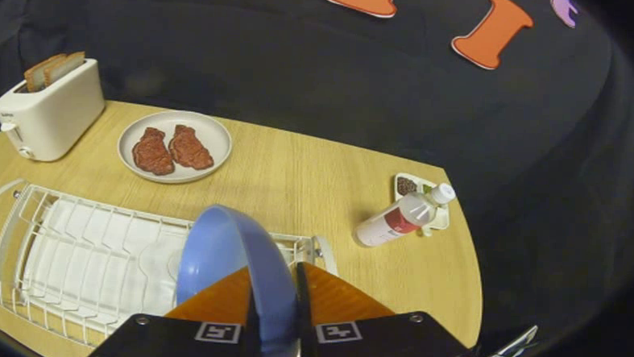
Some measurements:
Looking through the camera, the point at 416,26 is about 379 millimetres away.
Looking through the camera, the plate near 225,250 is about 210 millimetres away.
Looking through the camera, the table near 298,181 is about 461 millimetres away.
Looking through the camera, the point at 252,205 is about 395 millimetres away.
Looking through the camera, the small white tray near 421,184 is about 562 millimetres away.
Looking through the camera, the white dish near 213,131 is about 440 millimetres away.
